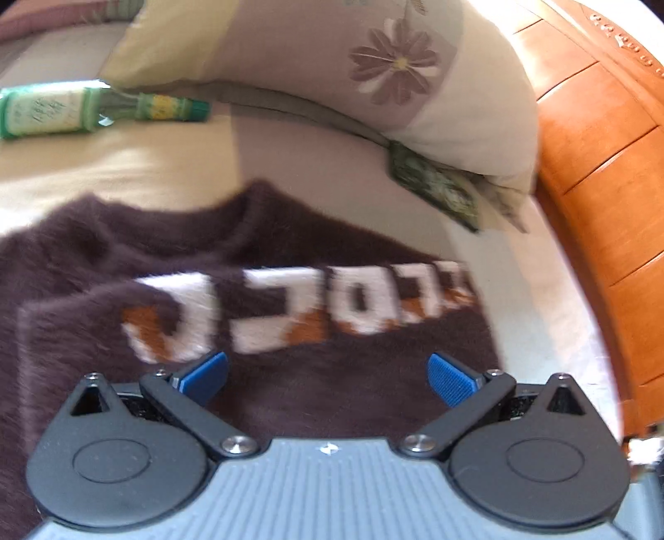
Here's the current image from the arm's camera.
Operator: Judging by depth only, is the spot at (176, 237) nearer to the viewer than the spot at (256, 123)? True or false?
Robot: true
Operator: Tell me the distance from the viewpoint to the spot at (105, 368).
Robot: 13.3 centimeters
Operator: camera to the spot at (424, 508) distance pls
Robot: 4.2 centimeters
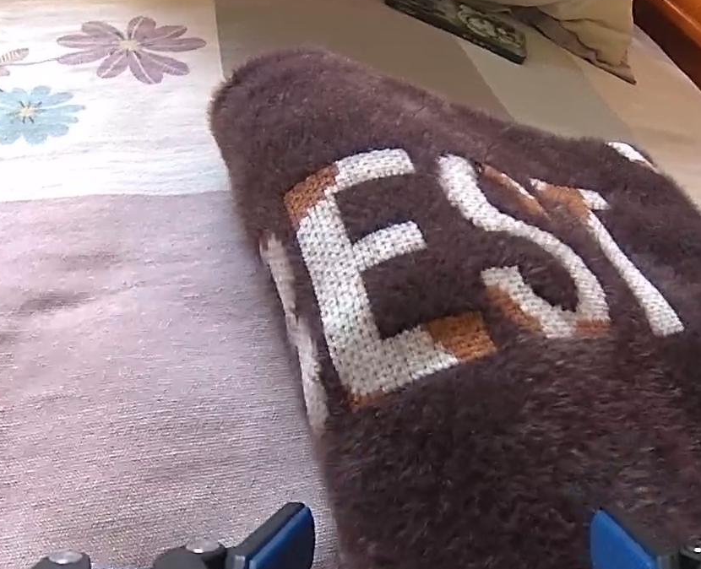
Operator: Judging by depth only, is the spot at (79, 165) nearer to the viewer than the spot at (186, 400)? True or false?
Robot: false
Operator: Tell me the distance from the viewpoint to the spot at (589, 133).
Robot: 59.3 centimeters
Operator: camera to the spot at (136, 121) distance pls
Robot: 40.0 centimeters
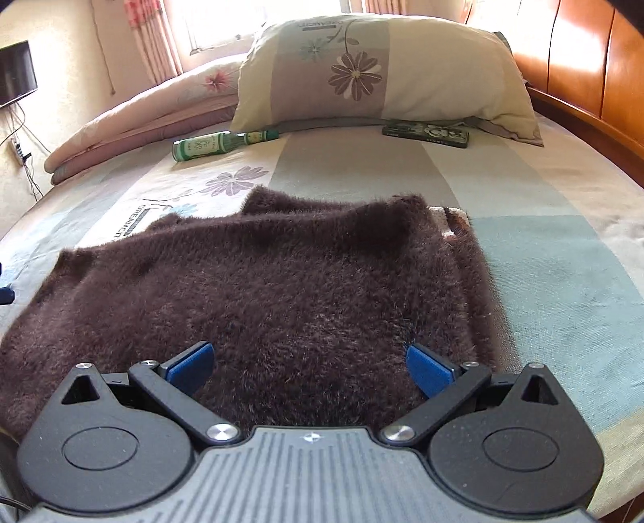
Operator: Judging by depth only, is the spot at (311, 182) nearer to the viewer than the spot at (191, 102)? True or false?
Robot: true
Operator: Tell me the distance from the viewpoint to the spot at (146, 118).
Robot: 88.4 centimeters
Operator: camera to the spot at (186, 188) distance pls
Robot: 49.9 centimeters
